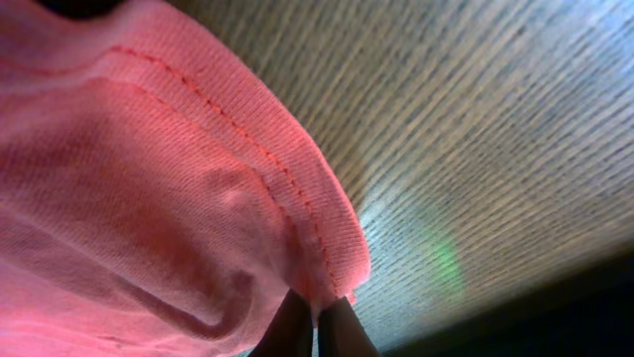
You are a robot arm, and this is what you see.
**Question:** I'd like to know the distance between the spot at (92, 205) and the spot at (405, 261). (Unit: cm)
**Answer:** 8.1 cm

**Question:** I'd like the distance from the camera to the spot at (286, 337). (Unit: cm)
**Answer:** 6.0 cm

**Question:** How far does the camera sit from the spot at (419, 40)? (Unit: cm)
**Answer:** 4.8 cm

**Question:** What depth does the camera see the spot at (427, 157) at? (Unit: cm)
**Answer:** 6.4 cm

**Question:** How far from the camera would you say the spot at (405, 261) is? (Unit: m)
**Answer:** 0.091 m

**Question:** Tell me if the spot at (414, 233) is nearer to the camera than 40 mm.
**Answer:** No

